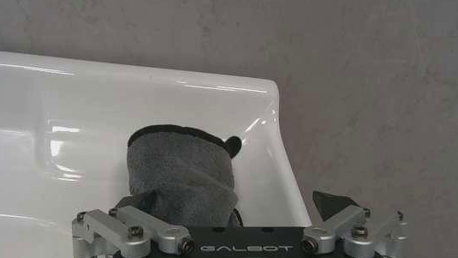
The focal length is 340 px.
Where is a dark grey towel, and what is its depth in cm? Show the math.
Location: (180, 165)
Edges: (127, 167), (233, 183)
Span in pixels = √((233 − 127)² + (183 − 167)²) = 107 px
Physical span ≈ 8.0 cm
Depth = focal length × physical span / span in pixels = 340 × 8.0 / 107 = 25.4 cm
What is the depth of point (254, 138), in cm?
31.1
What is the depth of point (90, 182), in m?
0.28
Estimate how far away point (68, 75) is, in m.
0.29
